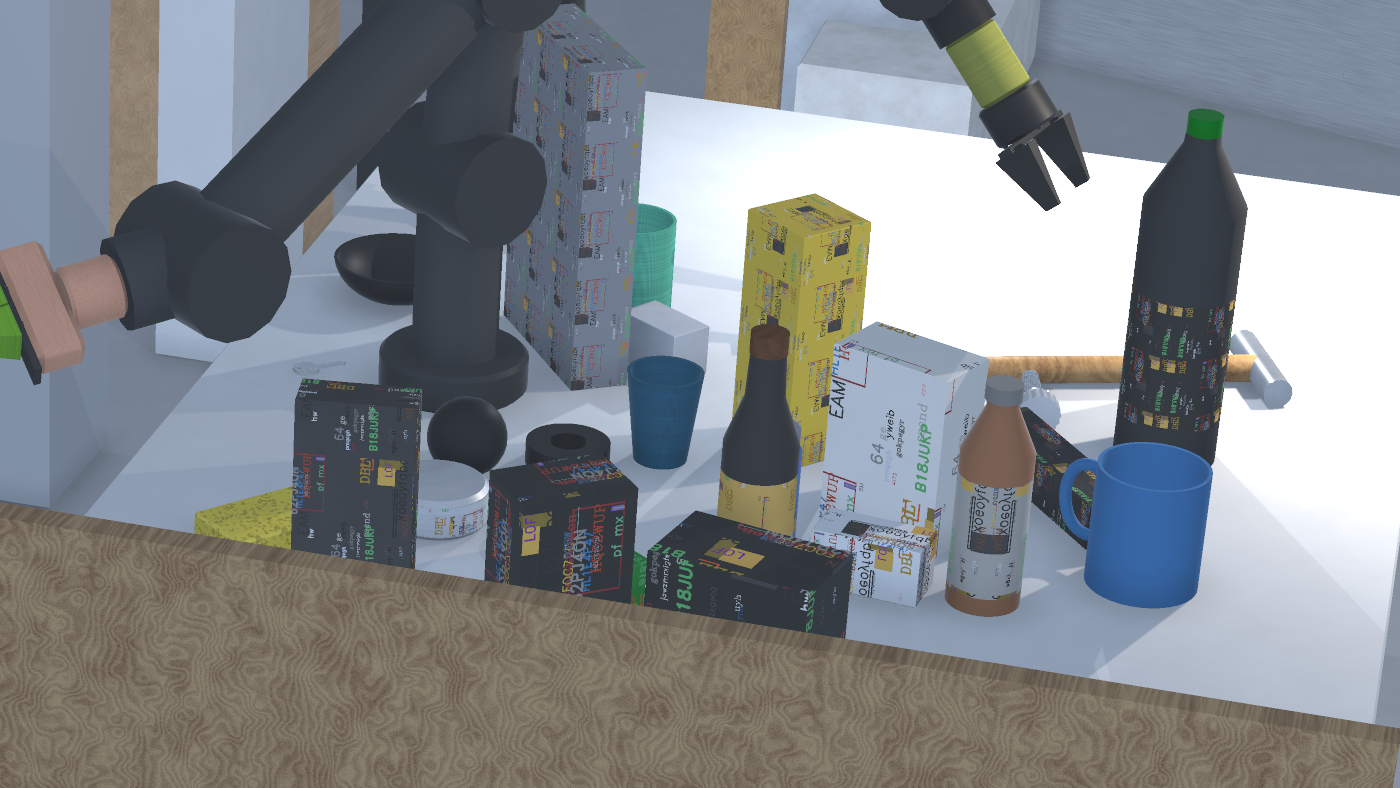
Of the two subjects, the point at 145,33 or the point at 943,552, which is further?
the point at 145,33

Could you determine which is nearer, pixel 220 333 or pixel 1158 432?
pixel 220 333

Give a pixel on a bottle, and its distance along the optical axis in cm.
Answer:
(992,506), 311.6 cm

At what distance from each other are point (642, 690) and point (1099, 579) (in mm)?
872

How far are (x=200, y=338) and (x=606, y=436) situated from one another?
2.06 metres

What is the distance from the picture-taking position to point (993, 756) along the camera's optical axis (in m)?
2.37

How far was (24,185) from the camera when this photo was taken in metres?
4.76

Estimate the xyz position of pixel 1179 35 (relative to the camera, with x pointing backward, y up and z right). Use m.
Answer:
(-6.551, 0.585, 0.783)

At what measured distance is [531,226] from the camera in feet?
11.61

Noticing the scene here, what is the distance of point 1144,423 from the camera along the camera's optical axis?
11.174 ft

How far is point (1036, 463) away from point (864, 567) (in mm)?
241

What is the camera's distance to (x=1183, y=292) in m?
3.35

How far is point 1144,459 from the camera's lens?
323.2 cm

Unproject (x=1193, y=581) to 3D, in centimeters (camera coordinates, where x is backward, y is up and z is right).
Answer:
(-320.0, -15.0, 39.4)

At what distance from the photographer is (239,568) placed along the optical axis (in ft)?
7.97

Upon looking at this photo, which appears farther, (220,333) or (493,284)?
(493,284)

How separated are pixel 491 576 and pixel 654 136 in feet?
3.86

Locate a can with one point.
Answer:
(450, 500)

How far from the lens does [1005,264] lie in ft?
12.54
